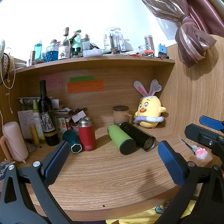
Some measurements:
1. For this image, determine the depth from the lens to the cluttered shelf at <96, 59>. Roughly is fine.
Approx. 35 centimetres.
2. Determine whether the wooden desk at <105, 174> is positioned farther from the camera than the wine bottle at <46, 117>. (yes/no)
No.
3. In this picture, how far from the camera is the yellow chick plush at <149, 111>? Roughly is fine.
Approx. 52 centimetres.
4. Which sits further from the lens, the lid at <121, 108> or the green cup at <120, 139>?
The lid.
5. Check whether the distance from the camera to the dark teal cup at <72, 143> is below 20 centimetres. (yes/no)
No.
